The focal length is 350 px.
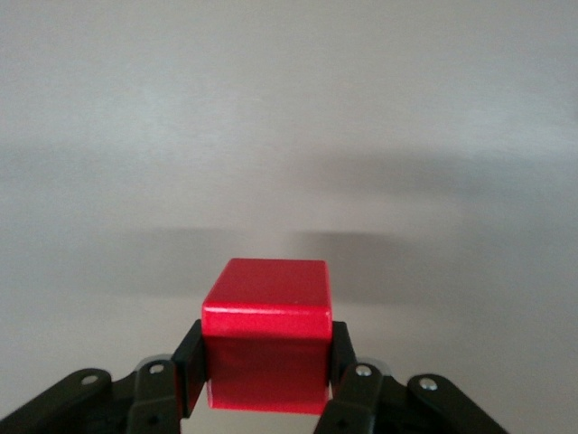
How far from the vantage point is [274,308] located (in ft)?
0.44

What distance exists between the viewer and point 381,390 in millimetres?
107

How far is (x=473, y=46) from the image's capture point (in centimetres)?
24.4

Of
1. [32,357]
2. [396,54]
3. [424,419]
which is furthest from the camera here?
[32,357]

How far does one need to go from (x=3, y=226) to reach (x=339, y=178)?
28.0 centimetres

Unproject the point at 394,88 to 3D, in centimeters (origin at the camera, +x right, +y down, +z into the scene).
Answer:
(7.4, -9.6, 25.3)

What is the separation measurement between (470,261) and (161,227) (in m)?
0.25

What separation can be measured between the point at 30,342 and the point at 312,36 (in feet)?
1.15

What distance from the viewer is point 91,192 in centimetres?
28.0

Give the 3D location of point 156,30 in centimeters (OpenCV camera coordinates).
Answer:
(-9.8, -13.8, 25.2)

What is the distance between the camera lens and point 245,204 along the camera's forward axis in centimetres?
27.6

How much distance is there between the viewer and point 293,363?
0.448 ft

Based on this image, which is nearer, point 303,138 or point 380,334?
point 303,138

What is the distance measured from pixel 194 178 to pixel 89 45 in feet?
0.40

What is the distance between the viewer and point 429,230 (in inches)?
10.73

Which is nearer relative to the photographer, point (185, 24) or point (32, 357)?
point (185, 24)

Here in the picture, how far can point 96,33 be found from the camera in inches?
10.03

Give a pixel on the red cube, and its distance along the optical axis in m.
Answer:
(266, 313), 0.133 m
